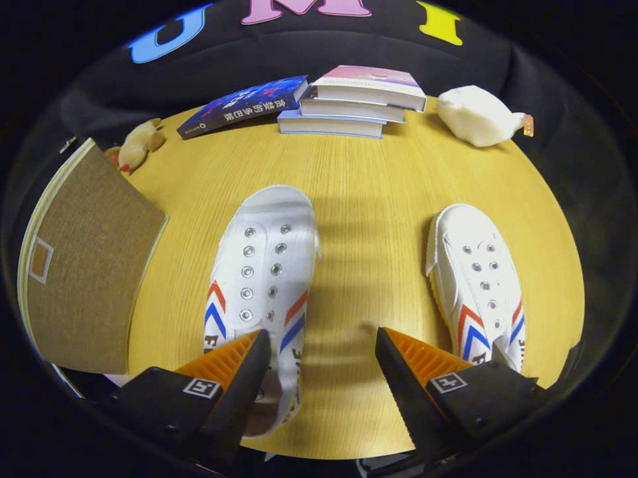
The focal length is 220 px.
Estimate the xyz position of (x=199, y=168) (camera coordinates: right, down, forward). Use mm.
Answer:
(-194, -133, 301)

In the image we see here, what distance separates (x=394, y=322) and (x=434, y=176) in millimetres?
221

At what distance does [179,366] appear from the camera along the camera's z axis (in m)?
0.148

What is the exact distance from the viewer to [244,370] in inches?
3.39

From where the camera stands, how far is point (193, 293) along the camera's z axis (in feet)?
0.634

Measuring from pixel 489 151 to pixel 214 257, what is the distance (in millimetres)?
496

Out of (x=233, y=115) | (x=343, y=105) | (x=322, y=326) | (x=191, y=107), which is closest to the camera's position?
(x=322, y=326)

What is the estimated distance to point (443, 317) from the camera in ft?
0.492

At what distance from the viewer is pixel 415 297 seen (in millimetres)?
174

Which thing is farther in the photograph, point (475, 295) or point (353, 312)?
point (353, 312)

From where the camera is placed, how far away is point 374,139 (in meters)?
0.301

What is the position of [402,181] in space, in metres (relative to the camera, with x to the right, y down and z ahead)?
(0.104, -0.084, 0.251)

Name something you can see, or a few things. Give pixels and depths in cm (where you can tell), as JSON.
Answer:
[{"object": "small tan plush toy", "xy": [137, 145]}, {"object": "brown fabric storage box", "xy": [86, 265]}, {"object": "dark blue book", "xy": [244, 105], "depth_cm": 29.5}, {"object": "white plush toy", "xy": [477, 115], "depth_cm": 22.2}]

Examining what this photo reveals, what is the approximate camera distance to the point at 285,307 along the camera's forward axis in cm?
13.9

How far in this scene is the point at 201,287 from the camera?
19.6cm

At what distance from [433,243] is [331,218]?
0.352 feet

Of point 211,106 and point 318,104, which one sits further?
point 211,106

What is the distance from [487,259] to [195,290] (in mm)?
282
